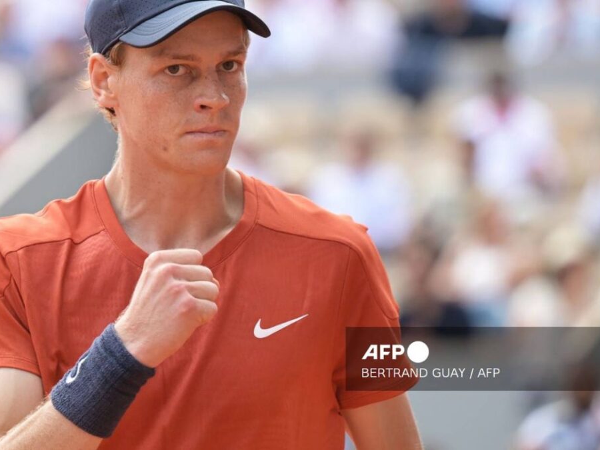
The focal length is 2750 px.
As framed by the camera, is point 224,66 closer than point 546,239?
Yes

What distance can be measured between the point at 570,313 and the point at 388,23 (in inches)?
203

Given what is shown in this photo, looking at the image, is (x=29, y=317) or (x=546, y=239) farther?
(x=546, y=239)

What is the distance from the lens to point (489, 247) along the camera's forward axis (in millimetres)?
16859

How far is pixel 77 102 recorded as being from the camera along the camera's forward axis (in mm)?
21111

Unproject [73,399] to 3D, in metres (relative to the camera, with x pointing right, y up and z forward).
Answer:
(-0.42, -0.32, 5.11)

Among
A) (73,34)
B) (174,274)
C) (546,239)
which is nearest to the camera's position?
(174,274)

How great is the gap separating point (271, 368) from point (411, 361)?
118 cm

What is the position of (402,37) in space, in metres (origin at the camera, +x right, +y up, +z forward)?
(0.74, 1.36, 19.95)

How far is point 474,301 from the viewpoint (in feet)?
53.7

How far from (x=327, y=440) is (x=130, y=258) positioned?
21.6 inches

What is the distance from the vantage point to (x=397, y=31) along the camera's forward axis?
20546 millimetres

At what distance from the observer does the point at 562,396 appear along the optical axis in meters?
14.2

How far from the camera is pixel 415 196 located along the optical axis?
1864 cm

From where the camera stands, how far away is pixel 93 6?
5.66 meters

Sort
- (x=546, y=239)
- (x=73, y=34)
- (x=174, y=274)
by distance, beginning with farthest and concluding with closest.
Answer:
(x=73, y=34) > (x=546, y=239) > (x=174, y=274)

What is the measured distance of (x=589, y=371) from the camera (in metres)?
14.1

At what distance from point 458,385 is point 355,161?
24.4ft

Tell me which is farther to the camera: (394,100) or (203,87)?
(394,100)

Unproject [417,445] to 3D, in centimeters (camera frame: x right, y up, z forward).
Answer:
(25, -46, 576)

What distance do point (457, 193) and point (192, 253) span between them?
13143mm

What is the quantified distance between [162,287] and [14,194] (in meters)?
15.6

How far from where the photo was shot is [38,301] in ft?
17.9
